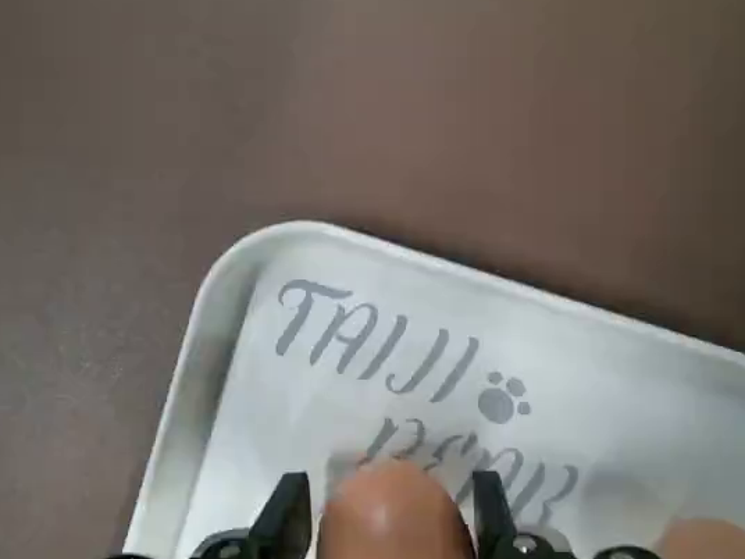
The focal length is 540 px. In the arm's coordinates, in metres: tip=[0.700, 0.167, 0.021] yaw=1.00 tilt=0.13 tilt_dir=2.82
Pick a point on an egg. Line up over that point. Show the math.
Egg: pixel (396, 552)
Spot straight below the gripper: (394, 492)
Gap right in the picture ~ 0.003 m
Gap up in the picture ~ -0.005 m
Picture right, in the arm's axes = (cos(yaw), sin(yaw)) = (cos(1.00), sin(1.00)) = (0.540, 0.841)
Picture up, in the arm's axes = (-sin(yaw), cos(yaw)) = (-0.841, 0.540)
Move = gap right * picture right + gap up * picture up = 0.003 * (0.540, 0.841) + (-0.005) * (-0.841, 0.540) = (0.006, 0.000) m
Goal = tip + move = (0.700, 0.167) + (0.006, 0.000) = (0.706, 0.167) m
Distance to move = sqrt(0.006**2 + 0.000**2) = 0.006 m
Lined up to begin with (within 0.02 m)? 0.006 < 0.02, so yes
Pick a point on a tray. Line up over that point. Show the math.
Tray: pixel (341, 346)
Spot straight below the gripper: (394, 492)
Gap right in the picture ~ -0.017 m
Gap up in the picture ~ 0.041 m
Picture right, in the arm's axes = (cos(yaw), sin(yaw)) = (cos(1.00), sin(1.00)) = (0.540, 0.841)
Picture up, in the arm's axes = (-sin(yaw), cos(yaw)) = (-0.841, 0.540)
Move = gap right * picture right + gap up * picture up = -0.017 * (0.540, 0.841) + 0.041 * (-0.841, 0.540) = (-0.044, 0.008) m
Goal = tip + move = (0.700, 0.167) + (-0.044, 0.008) = (0.656, 0.175) m
Distance to move = sqrt((-0.044)**2 + 0.008**2) = 0.045 m
Lined up to begin with (within 0.02 m)? 0.045 >= 0.02, so no
